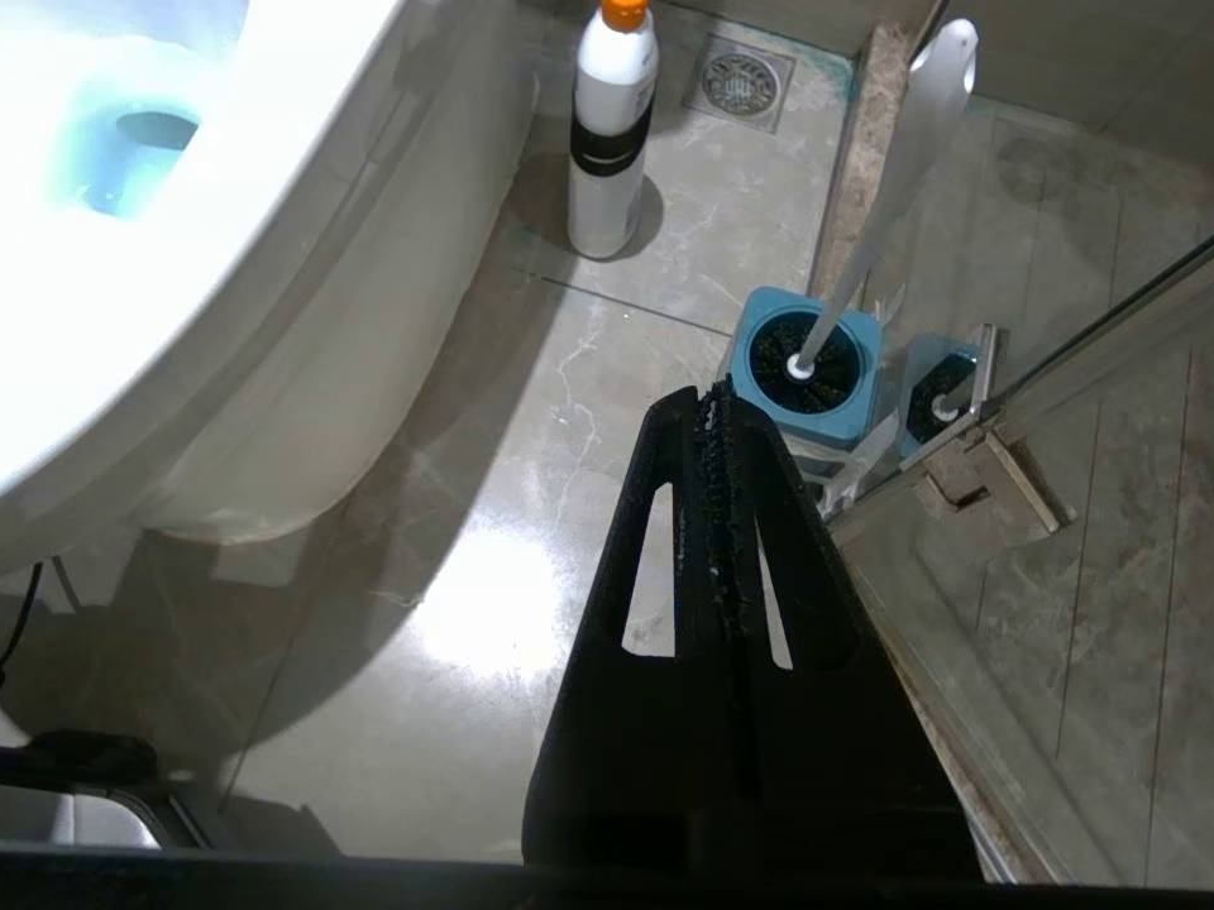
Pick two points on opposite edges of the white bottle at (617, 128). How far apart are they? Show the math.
Actual span ≈ 5.6 cm
Opposite edges: (571, 125), (647, 131)
Apparent span = √((647 − 571)² + (131 − 125)²) = 76 px
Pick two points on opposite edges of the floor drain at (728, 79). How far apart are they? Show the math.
Actual span ≈ 7.9 cm
Opposite edges: (703, 70), (775, 97)
Apparent span = √((775 − 703)² + (97 − 70)²) = 77 px
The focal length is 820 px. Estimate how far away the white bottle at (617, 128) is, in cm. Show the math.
Distance = focal length × actual span ÷ apparent span = 820 × 5.6 ÷ 76 = 60.4 cm
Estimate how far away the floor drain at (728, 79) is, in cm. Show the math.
Distance = focal length × actual span ÷ apparent span = 820 × 7.9 ÷ 77 = 84.1 cm
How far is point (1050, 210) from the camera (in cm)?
81.0
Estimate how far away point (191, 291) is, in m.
0.303
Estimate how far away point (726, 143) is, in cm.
82.1
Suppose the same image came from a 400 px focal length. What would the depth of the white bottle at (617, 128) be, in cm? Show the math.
Distance = focal length × actual span ÷ apparent span = 400 × 5.6 ÷ 76 = 29.5 cm
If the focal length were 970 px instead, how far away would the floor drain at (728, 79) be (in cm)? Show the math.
Distance = focal length × actual span ÷ apparent span = 970 × 7.9 ÷ 77 = 99.5 cm
